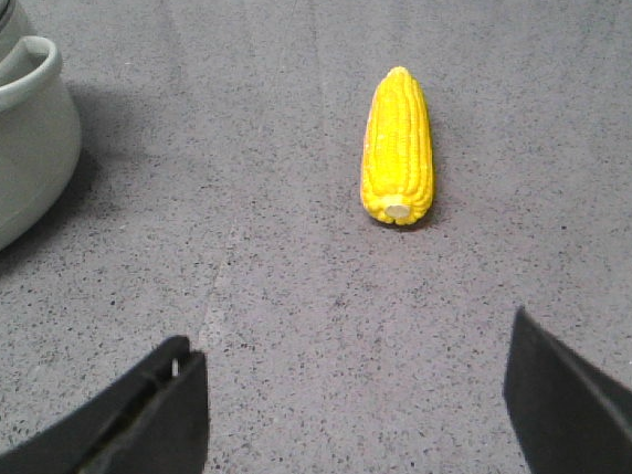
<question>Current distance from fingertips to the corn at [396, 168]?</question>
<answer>26.3 cm</answer>
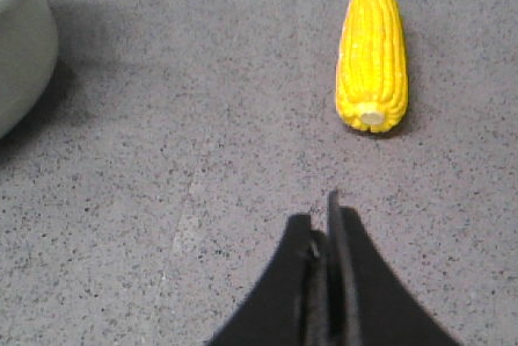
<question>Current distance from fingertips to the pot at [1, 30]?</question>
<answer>32.9 cm</answer>
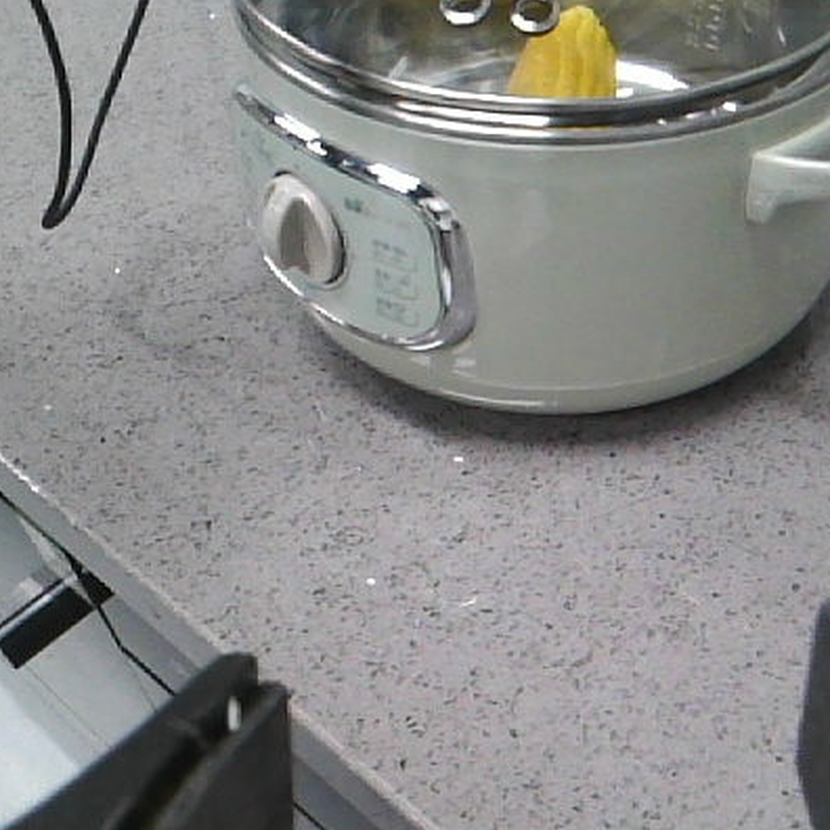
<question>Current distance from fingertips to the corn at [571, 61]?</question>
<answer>35.9 cm</answer>
